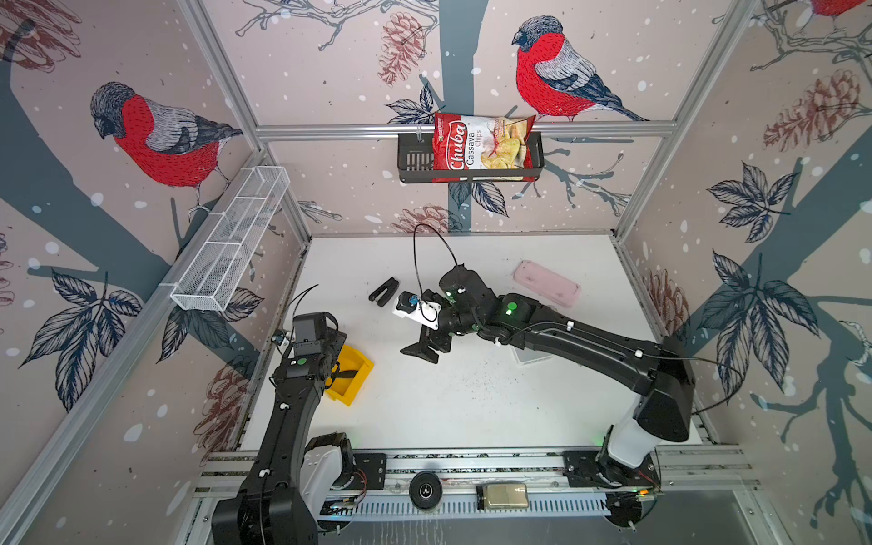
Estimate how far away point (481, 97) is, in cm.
91.2
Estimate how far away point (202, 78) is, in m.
0.786
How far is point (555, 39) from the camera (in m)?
0.808
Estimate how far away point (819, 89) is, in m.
0.585
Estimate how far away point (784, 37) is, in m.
0.650
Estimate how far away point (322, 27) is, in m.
0.779
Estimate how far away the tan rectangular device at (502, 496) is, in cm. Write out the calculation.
Physical span ≈ 10.7 cm
Edges: (476, 497), (527, 494)
Span in pixels = √((527 - 476)² + (497 - 494)²) = 51 px
Focal length ≈ 330 px
Distance from the camera = focal length · physical span / span in pixels = 330 · 10.7 / 51 = 69.2 cm
